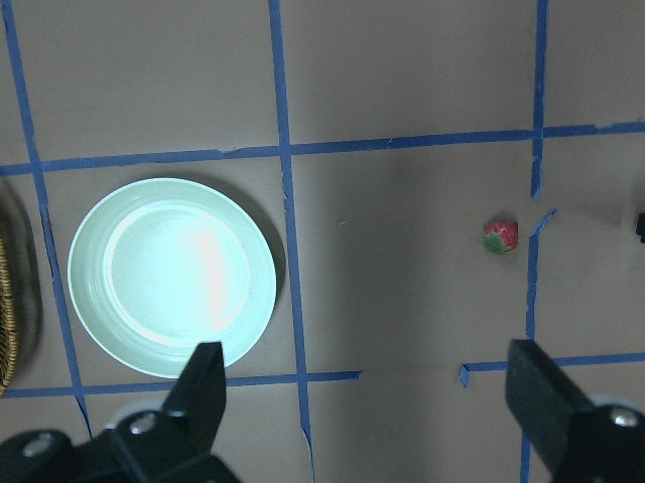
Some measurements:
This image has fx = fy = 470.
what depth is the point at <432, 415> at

51.0 cm.

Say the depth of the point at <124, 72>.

43.0 cm.

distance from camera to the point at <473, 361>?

49.6 cm.

